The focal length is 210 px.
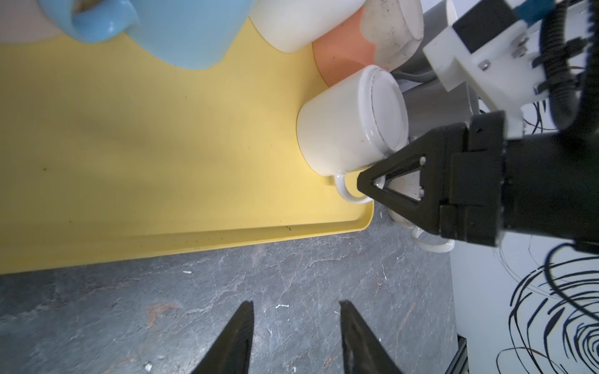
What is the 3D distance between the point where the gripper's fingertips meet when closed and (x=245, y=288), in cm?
9.0

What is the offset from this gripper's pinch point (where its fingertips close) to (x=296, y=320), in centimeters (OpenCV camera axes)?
(0.0, 6.7, 10.8)

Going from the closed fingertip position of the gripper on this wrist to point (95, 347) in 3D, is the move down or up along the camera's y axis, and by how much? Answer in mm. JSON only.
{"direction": "down", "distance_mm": 28}

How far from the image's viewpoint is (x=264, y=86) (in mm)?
197

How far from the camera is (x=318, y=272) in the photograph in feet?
0.74

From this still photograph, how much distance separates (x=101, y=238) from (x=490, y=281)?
28.91 inches

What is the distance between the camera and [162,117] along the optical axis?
14.0cm

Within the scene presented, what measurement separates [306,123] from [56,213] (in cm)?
18.3

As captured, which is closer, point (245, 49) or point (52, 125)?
point (52, 125)

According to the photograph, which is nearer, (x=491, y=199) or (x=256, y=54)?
(x=491, y=199)

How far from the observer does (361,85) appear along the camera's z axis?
172 millimetres

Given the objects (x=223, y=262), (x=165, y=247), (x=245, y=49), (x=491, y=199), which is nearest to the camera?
(x=491, y=199)

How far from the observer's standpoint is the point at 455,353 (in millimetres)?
492

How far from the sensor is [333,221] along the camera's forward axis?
24.5 centimetres

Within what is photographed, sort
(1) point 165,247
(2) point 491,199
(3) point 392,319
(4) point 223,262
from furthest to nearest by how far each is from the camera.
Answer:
(3) point 392,319
(4) point 223,262
(1) point 165,247
(2) point 491,199

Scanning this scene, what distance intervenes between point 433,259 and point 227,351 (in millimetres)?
515

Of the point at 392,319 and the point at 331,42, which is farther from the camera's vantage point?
the point at 392,319

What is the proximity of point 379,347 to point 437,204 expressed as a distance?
3.91 inches

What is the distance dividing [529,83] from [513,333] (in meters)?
0.63

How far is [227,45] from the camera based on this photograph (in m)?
0.16

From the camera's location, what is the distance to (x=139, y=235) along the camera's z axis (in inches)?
4.99

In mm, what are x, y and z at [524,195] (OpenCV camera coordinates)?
(122, 2, 112)

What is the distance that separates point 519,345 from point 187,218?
0.74 m

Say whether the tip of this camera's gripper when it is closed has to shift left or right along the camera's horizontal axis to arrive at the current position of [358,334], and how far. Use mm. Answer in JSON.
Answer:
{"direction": "right", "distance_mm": 21}

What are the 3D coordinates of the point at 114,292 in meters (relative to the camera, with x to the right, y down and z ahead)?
(-0.105, 0.054, 0.119)

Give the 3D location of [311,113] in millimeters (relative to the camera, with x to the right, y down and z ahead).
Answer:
(14, -72, 207)

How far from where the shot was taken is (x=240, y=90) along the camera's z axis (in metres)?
0.18
